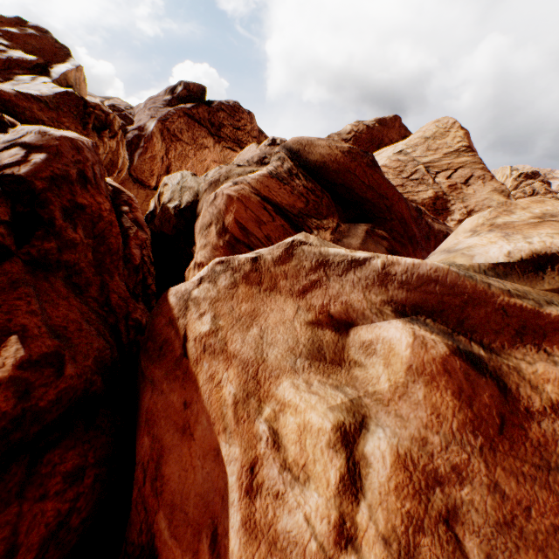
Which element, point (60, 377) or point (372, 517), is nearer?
point (372, 517)

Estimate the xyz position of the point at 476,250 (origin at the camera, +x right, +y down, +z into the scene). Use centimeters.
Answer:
(326, -48, 463)

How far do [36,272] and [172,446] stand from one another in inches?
153

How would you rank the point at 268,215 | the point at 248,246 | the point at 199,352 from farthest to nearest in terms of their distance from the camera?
the point at 268,215, the point at 248,246, the point at 199,352

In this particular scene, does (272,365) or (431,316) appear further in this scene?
(272,365)

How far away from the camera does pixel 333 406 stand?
403 centimetres

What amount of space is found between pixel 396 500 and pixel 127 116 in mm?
42041

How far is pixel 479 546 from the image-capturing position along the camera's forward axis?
9.75ft

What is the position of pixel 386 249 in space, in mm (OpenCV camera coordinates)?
(3759, -1059, 9820)

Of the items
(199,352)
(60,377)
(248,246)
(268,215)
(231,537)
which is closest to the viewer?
(231,537)

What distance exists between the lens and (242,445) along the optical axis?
4.29 meters

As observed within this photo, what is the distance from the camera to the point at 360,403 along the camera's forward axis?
12.6 feet

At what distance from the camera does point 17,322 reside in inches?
158

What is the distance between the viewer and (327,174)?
1119 centimetres

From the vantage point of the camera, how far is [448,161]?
120ft

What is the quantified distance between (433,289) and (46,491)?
19.8 ft

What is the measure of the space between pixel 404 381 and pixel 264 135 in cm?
4384

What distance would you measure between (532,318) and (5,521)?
6888 mm

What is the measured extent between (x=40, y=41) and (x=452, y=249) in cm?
2453

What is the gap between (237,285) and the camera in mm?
5805

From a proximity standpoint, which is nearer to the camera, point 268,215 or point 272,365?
point 272,365

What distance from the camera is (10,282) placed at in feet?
14.4

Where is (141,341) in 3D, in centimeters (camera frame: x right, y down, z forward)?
(-377, 169, 766)
